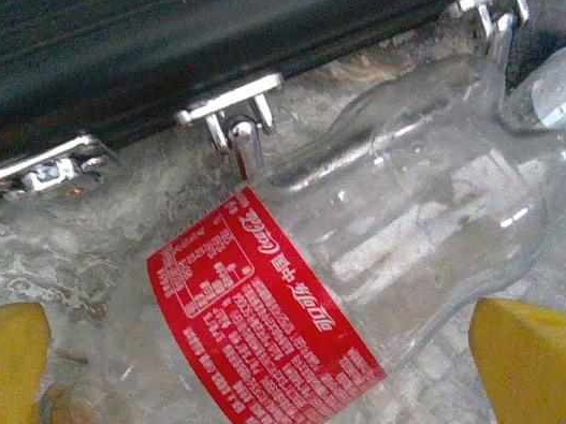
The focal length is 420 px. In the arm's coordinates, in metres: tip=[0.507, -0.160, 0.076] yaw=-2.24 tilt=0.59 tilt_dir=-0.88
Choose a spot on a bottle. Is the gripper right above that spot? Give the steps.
Bottle: pixel (271, 316)
Spot straight below the gripper: (257, 325)
Offset right in the picture ≈ 0.002 m
Offset up in the picture ≈ 0.004 m
Picture right, in the arm's axes = (cos(yaw), sin(yaw)) = (cos(-2.24), sin(-2.24)) = (-0.620, -0.784)
Picture up, in the arm's axes = (-sin(yaw), cos(yaw)) = (0.784, -0.620)
Move = offset right * picture right + offset up * picture up = 0.002 * (-0.620, -0.784) + 0.004 * (0.784, -0.620) = (0.002, -0.004) m
New position = tip + move = (0.507, -0.160) + (0.002, -0.004) = (0.509, -0.164) m
Length of the move = sqrt(0.002^2 + (-0.004)^2) = 0.004 m
Lined up (within 0.02 m)? 0.004 < 0.02, so yes
